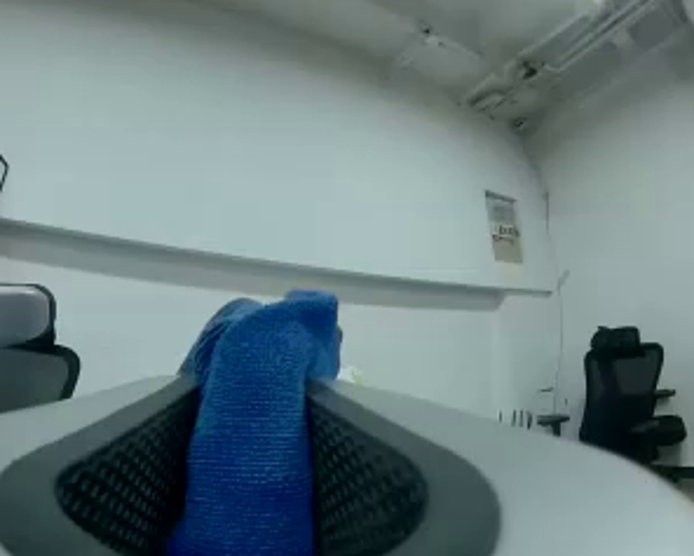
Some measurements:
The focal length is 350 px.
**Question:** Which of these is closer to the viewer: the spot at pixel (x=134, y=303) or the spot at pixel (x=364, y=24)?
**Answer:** the spot at pixel (x=134, y=303)

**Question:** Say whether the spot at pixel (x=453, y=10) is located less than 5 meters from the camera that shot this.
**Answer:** yes

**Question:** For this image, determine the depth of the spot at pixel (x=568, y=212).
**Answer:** 2.83 meters

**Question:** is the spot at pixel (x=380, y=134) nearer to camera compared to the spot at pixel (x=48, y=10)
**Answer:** no

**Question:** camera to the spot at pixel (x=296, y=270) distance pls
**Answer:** 1.87 meters

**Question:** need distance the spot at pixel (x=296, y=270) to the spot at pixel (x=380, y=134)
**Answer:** 1.01 meters

